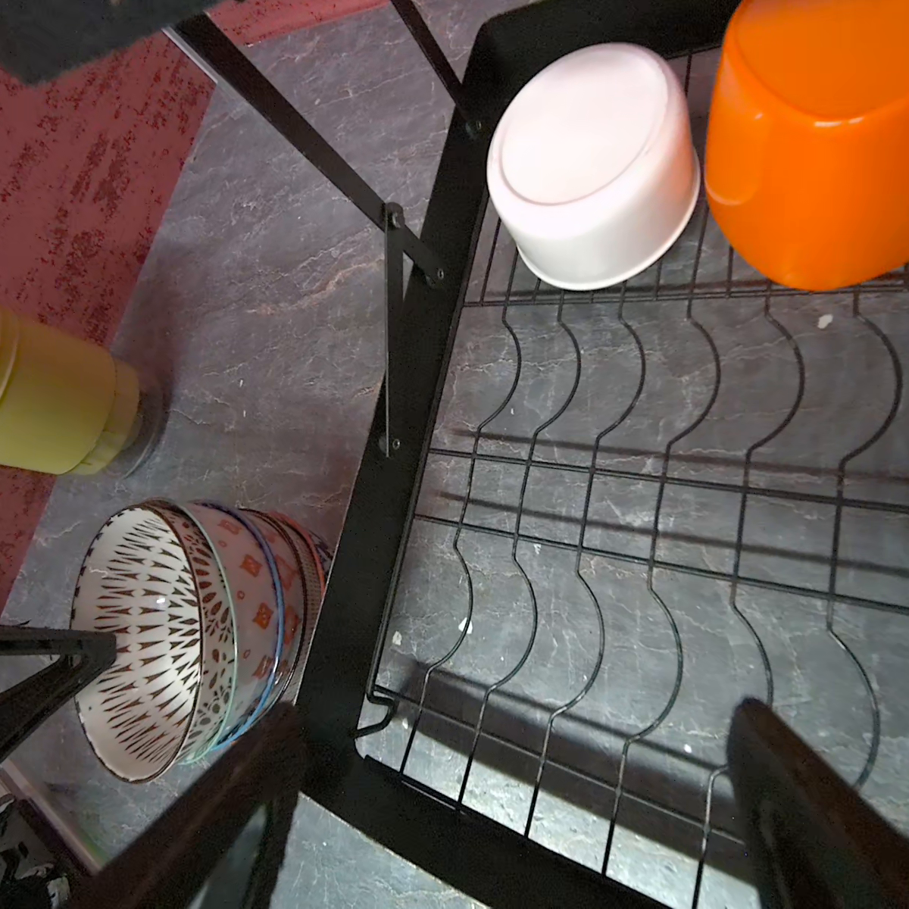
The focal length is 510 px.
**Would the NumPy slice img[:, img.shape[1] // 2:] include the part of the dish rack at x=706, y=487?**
Yes.

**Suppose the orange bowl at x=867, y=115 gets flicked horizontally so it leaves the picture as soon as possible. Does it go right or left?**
Right.

